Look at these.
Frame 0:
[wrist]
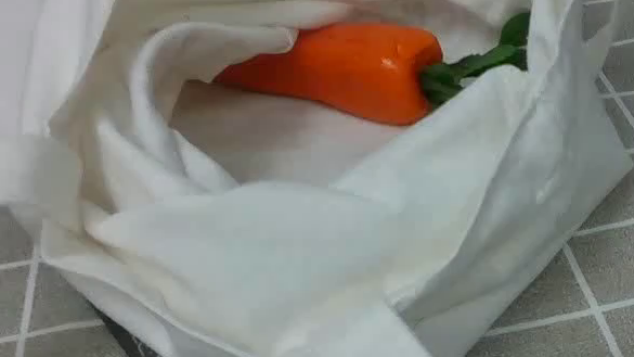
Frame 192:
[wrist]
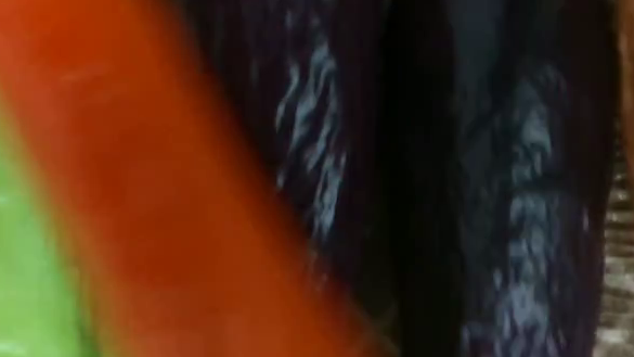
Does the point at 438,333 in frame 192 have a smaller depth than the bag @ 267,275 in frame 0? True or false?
true
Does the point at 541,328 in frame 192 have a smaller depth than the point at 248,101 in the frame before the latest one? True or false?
true
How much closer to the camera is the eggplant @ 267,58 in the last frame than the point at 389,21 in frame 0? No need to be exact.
10 inches
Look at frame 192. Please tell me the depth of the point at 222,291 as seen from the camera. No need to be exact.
6 inches
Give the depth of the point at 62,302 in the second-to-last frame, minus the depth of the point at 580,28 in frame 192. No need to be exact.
8 inches
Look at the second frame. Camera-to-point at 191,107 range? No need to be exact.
6 inches
